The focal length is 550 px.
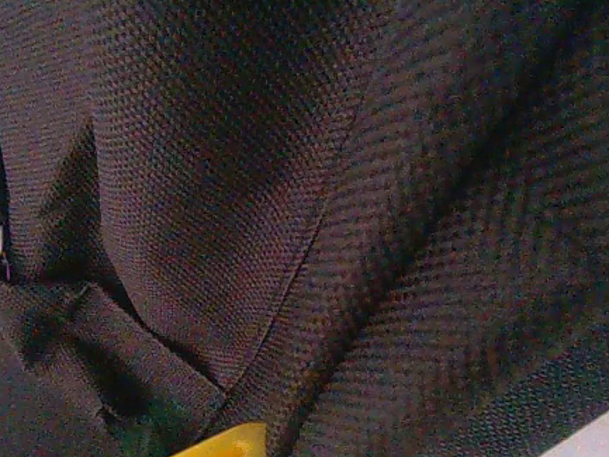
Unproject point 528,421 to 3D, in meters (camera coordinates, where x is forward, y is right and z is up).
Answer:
(0.086, 0.035, -0.030)

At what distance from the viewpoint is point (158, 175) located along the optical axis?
0.090m

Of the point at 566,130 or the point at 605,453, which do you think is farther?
the point at 605,453

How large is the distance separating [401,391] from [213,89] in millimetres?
50

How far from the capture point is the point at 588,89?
0.053 metres

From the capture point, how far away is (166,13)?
7.4 cm

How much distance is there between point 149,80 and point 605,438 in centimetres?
10.9

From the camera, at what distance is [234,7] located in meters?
0.075

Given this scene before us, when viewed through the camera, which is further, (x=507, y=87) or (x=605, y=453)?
(x=605, y=453)

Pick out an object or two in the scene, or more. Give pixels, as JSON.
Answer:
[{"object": "student bag", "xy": [249, 132]}]

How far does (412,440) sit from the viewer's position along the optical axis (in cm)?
5.9

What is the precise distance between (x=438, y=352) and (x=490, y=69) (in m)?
0.028

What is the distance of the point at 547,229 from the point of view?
5.4cm

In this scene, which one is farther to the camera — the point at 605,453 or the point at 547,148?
the point at 605,453

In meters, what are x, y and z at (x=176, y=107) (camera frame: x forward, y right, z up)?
(0.082, -0.019, 0.018)

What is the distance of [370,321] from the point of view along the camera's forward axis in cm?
6.3

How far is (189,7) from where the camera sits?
0.074 metres
